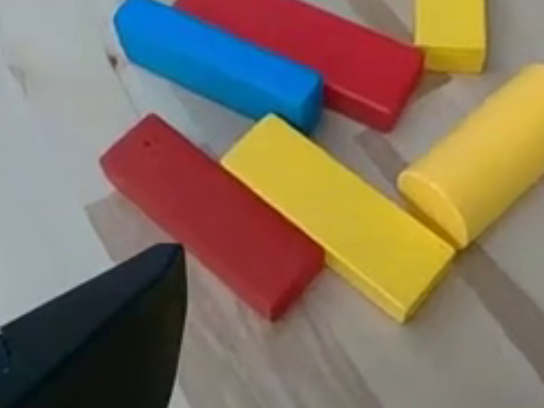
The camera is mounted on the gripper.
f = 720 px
Q1. How do the spot at (x=326, y=88) and the spot at (x=154, y=299) compare, which is closer to the camera?
A1. the spot at (x=154, y=299)

Q2. Identify the one closer to the camera: the spot at (x=282, y=221) or the spot at (x=159, y=273).
A2. the spot at (x=159, y=273)

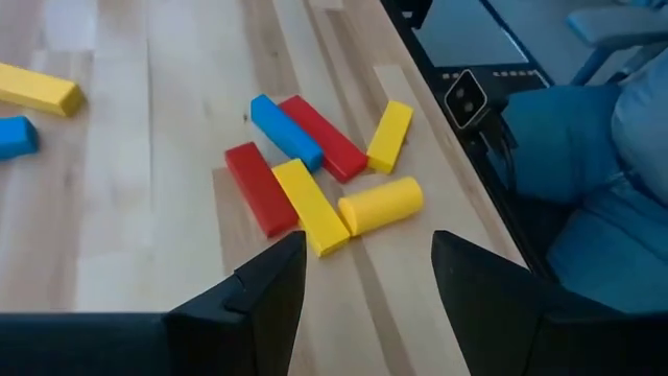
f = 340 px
Q3. How do the spot at (x=20, y=286) and the spot at (x=259, y=91) compare, which is closer to the camera?
A3. the spot at (x=20, y=286)

Q4. Identify the one closer to the camera: the spot at (x=2, y=193) or the spot at (x=249, y=48).
A4. the spot at (x=2, y=193)

